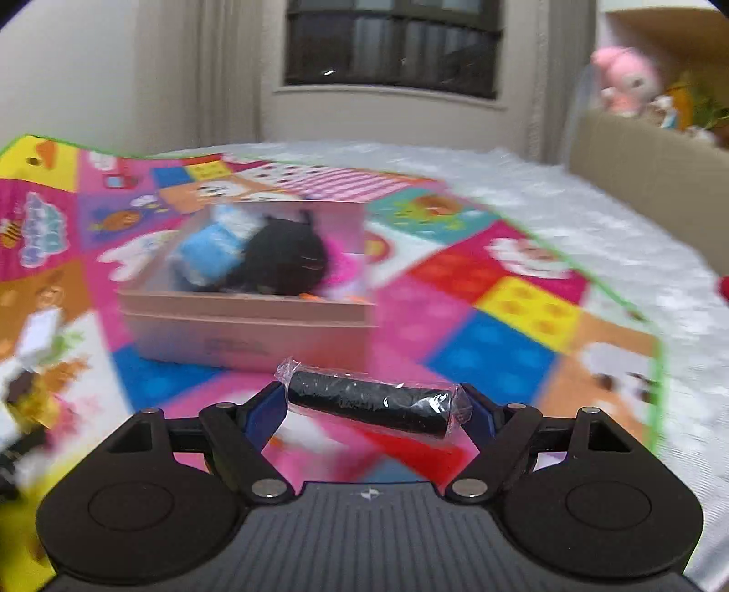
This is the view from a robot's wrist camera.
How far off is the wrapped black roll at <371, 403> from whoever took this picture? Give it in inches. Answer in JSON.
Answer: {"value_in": 4.7}
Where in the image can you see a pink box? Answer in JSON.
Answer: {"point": [245, 328]}
